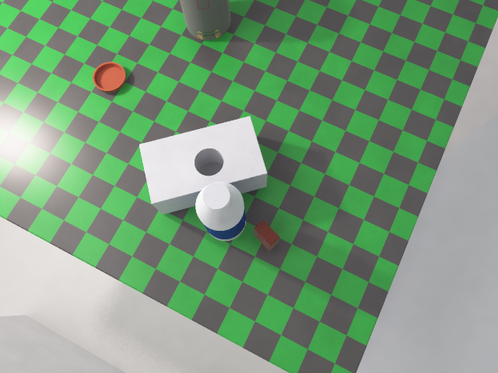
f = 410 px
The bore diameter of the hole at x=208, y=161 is 0.039 metres.
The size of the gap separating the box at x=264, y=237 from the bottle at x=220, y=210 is 0.017 metres.
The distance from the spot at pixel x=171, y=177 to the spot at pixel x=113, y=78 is 0.225 metres.
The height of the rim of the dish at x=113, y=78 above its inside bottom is 0.008 metres.
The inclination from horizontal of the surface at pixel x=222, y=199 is 0°.
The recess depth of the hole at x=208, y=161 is 0.056 metres.
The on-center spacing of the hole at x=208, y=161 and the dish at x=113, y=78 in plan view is 0.234 metres.
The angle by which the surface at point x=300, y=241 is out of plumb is 90°.
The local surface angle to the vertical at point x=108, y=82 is 90°.
